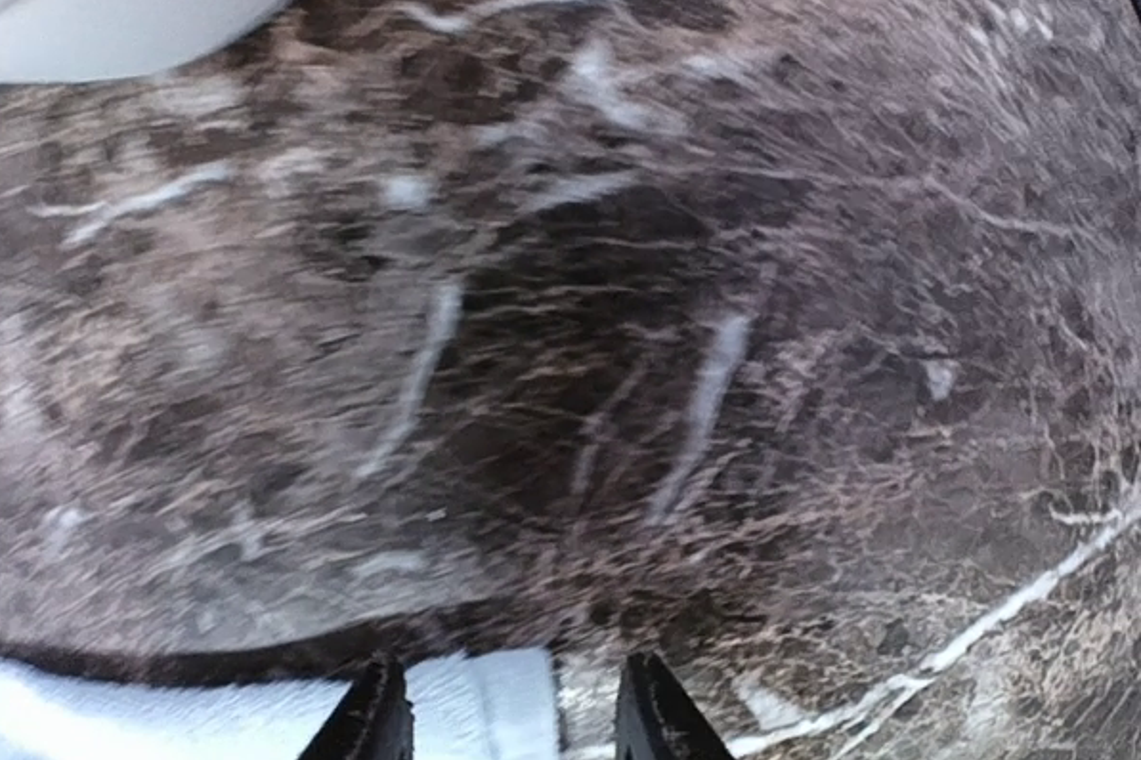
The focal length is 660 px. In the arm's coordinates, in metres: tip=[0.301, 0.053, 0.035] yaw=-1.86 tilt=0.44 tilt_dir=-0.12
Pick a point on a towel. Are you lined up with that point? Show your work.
Towel: pixel (14, 738)
Going straight down, the gripper lands at: (525, 617)
Error right in the picture: about -0.153 m
Error up in the picture: about -0.064 m
Picture right, in the arm's axes = (cos(yaw), sin(yaw)) = (cos(-1.86), sin(-1.86)) = (-0.285, -0.958)
Picture up, in the arm's axes = (-sin(yaw), cos(yaw)) = (0.958, -0.285)
Move = error right * picture right + error up * picture up = -0.153 * (-0.285, -0.958) + (-0.064) * (0.958, -0.285) = (-0.018, 0.165) m
New position = tip + move = (0.301, 0.053) + (-0.018, 0.165) = (0.283, 0.218) m
Length of the move = sqrt((-0.018)^2 + 0.165^2) = 0.166 m
Lined up (within 0.02 m)? 0.166 >= 0.02, so no
